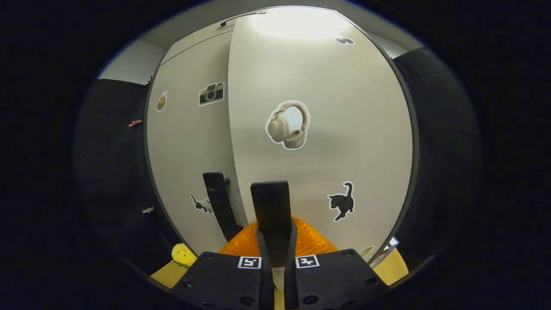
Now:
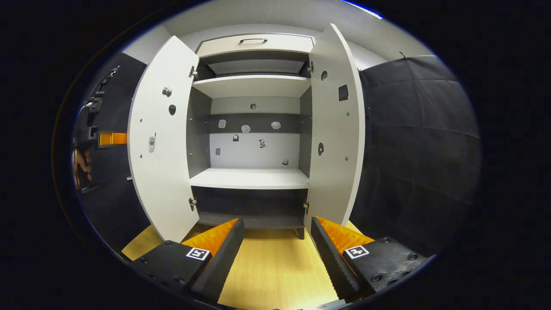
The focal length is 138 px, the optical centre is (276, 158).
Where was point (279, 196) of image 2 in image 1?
hidden
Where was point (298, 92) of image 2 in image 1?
hidden
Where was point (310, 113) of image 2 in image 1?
hidden
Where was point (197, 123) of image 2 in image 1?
hidden
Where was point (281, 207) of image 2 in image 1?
hidden
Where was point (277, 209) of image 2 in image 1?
hidden
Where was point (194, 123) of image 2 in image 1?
hidden
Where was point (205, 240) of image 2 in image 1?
on the gripper
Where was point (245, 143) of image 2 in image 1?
hidden
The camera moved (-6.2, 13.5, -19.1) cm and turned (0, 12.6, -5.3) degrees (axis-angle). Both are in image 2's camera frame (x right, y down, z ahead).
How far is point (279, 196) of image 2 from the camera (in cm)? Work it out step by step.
Match in image 1: hidden, so can't triangulate
Estimated depth ≈ 74.1 cm
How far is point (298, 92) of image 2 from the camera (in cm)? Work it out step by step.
Match in image 1: hidden, so can't triangulate
Estimated depth ≈ 59.2 cm
